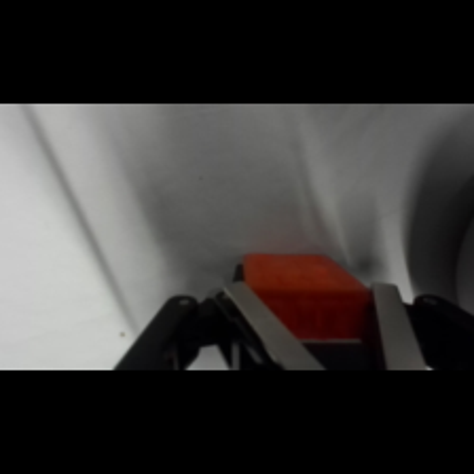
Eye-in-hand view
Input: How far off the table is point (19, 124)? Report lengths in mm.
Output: 0 millimetres
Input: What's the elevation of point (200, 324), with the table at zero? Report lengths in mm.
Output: 58 millimetres
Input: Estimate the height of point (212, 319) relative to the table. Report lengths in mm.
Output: 56 millimetres
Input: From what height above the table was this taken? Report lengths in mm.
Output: 154 millimetres
